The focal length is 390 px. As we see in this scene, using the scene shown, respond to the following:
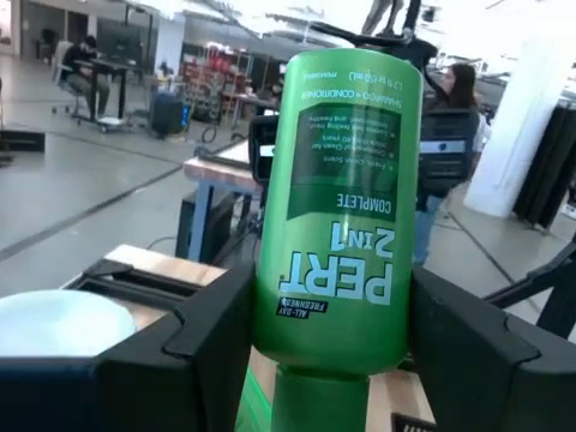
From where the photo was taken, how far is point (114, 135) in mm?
5480

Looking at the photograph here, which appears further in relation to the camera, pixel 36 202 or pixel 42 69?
pixel 42 69

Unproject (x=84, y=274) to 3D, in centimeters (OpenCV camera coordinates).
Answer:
(-34.6, 9.9, 66.1)

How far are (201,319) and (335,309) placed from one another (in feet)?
0.105

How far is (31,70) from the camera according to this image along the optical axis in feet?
18.187

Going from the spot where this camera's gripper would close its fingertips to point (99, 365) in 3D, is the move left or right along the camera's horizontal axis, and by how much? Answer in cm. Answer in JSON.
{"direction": "left", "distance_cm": 2.8}

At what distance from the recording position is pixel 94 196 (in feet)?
11.872

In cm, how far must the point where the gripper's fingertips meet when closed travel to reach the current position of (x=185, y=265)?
72.9

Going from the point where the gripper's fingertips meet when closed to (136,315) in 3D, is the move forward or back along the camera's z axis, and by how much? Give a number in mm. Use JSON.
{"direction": "forward", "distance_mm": 509}

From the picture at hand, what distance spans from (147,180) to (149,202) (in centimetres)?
72.2

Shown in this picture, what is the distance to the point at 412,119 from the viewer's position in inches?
3.97

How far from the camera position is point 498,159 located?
179.77 inches

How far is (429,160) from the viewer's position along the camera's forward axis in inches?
12.13

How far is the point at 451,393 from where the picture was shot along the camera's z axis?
2.95 inches

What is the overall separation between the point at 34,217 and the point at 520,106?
194.82 inches

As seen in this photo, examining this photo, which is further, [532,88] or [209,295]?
[532,88]

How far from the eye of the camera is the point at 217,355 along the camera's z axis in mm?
68

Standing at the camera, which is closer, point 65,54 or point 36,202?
point 36,202

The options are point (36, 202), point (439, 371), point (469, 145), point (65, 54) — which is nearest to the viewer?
point (439, 371)

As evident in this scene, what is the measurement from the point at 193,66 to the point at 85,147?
1730mm

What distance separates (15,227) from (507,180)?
4.951 m

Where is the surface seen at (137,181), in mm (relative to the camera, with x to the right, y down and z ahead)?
(-1636, -371, 4239)

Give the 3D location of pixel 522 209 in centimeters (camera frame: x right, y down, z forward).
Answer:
(301.6, -8.5, 493.8)

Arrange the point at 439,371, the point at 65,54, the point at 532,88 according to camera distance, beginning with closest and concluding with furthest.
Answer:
the point at 439,371
the point at 532,88
the point at 65,54

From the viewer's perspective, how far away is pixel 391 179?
0.095 metres

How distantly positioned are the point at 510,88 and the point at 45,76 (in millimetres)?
6159

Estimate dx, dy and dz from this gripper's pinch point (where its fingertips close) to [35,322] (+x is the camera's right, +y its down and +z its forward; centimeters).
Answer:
(-17.2, 4.8, 13.7)
